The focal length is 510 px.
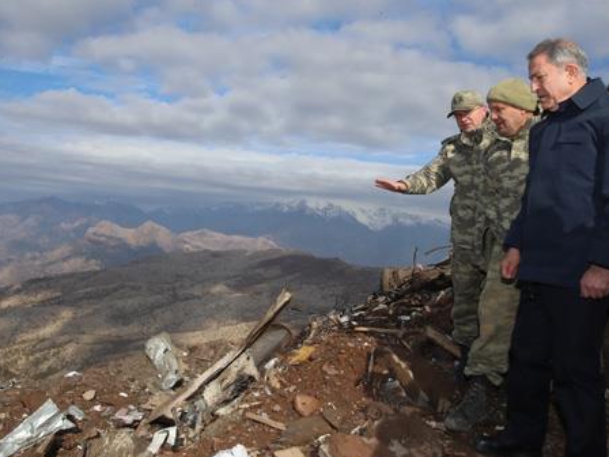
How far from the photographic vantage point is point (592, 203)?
3124 millimetres

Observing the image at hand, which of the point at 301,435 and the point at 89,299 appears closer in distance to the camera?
the point at 301,435

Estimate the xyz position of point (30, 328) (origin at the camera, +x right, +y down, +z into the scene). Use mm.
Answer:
(-12154, 4460, 22664)

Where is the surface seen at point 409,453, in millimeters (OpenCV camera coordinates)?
(733, 1569, 3544)

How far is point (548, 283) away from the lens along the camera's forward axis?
317 centimetres

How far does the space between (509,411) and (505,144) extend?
2.03m

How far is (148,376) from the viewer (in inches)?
334

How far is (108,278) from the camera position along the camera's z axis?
102 ft

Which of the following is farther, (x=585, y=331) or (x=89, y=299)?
(x=89, y=299)

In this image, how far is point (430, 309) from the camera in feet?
20.9

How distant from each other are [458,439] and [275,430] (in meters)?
1.43

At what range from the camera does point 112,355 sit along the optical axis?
58.1 ft

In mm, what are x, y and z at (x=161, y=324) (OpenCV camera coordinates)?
(-6151, 4137, 21939)

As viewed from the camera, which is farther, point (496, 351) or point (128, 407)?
point (128, 407)

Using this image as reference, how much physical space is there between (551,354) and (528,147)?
62.8 inches

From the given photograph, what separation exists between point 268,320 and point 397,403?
181cm

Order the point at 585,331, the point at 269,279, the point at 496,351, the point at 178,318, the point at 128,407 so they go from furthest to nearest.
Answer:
the point at 269,279 > the point at 178,318 > the point at 128,407 > the point at 496,351 > the point at 585,331

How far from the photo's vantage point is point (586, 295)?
298cm

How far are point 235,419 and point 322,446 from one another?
1.02 meters

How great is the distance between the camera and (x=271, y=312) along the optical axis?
5.68m

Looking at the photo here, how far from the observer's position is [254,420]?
4.26 metres

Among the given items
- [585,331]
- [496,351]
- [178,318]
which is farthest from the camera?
[178,318]

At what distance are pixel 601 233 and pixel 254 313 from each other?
1883cm
